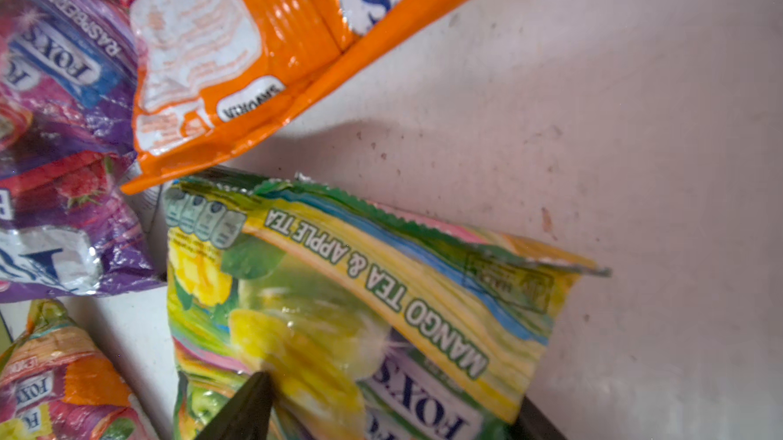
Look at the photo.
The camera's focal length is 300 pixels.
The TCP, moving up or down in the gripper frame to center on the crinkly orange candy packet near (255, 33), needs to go 9.3 cm up.
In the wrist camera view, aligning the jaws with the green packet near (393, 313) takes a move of 0.4 cm right and 3.6 cm up.
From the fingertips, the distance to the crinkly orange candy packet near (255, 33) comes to 10.0 cm.
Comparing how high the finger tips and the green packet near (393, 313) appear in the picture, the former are lower.
